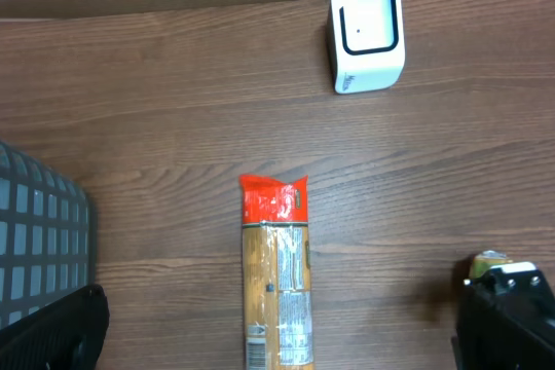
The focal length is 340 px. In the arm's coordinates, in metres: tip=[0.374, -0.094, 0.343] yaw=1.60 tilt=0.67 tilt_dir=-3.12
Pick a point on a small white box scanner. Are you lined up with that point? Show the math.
Small white box scanner: at (365, 21)
Where the gripper would land if lowered straight down: (273, 270)
Gap right in the picture: about 0.111 m
Gap up in the picture: about 0.313 m
Picture right, in the arm's axes = (cos(yaw), sin(yaw)) = (cos(1.60), sin(1.60)) = (-0.029, 1.000)
Picture up, in the arm's axes = (-sin(yaw), cos(yaw)) = (-1.000, -0.029)
Move = gap right * picture right + gap up * picture up = 0.111 * (-0.029, 1.000) + 0.313 * (-1.000, -0.029) = (-0.316, 0.102) m
New position = tip + move = (0.374, -0.094) + (-0.316, 0.102) = (0.058, 0.008) m
Length of the move = sqrt((-0.316)^2 + 0.102^2) = 0.332 m
Lined up (within 0.02 m)? 0.332 >= 0.02, so no
